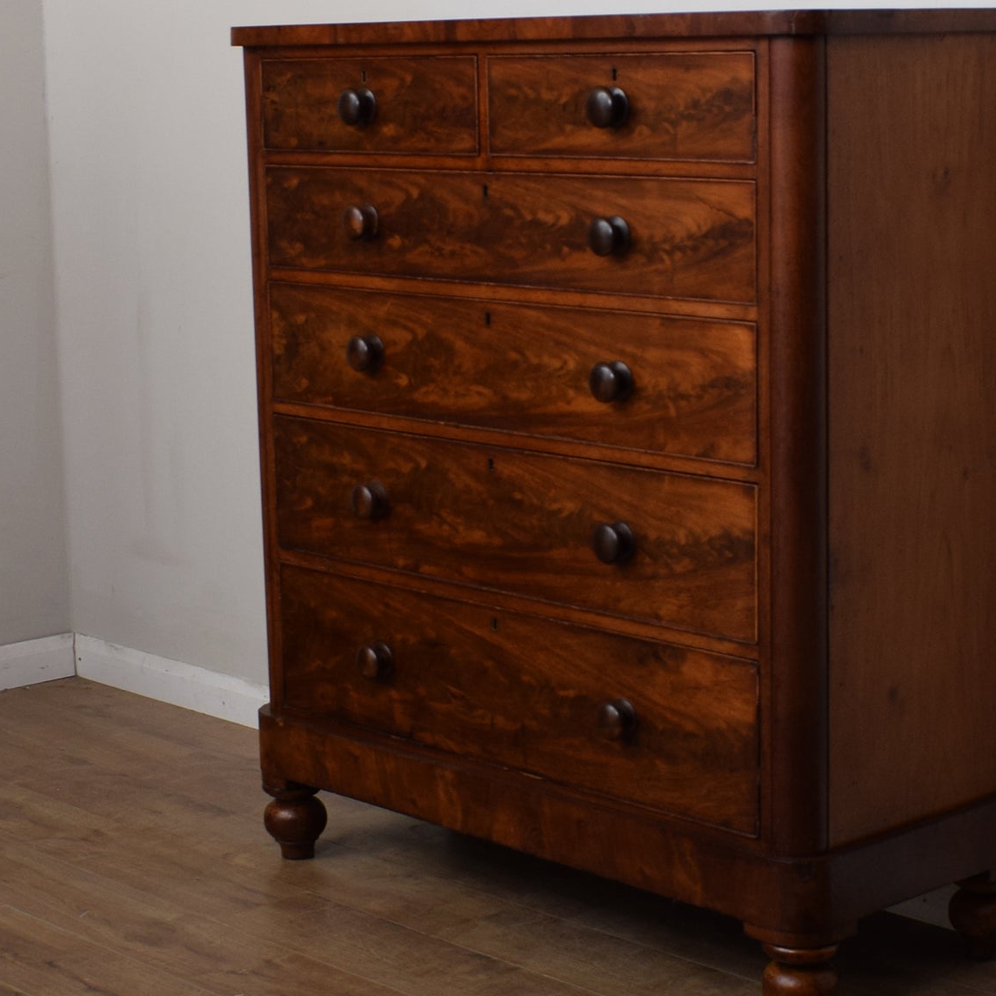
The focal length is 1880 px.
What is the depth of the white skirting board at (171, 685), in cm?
359.8
